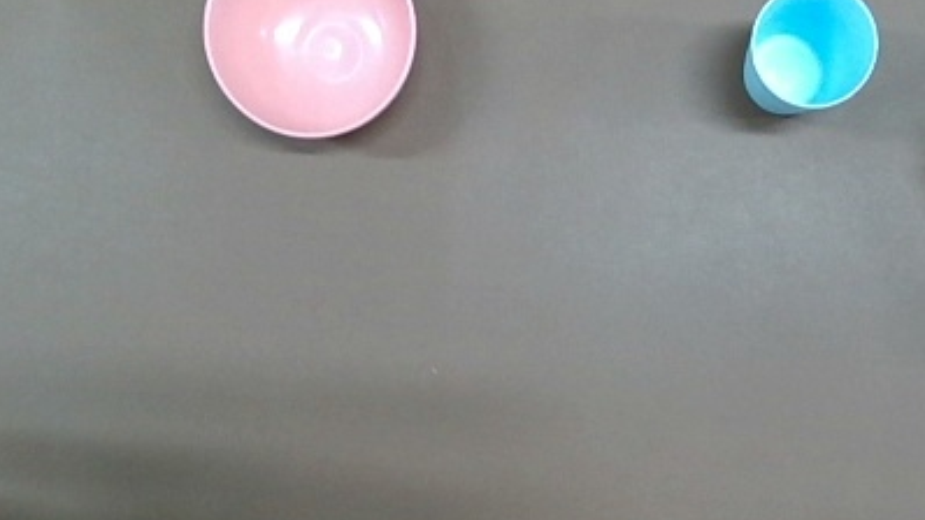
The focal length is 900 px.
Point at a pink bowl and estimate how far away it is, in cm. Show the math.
Location: (310, 15)
Endpoints: (205, 30), (414, 30)
Apparent size = 414 - 205 = 209 px
Actual size ~ 13.1 cm
Depth = focal length * actual size / apparent size = 900 * 13.1 / 209 = 56.4 cm
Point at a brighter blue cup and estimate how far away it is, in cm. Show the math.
Location: (812, 54)
Endpoints: (749, 47), (877, 47)
Apparent size = 877 - 749 = 128 px
Actual size ~ 8.6 cm
Depth = focal length * actual size / apparent size = 900 * 8.6 / 128 = 60.5 cm
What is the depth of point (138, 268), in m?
0.621
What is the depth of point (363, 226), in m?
0.620
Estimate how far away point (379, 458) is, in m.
0.631
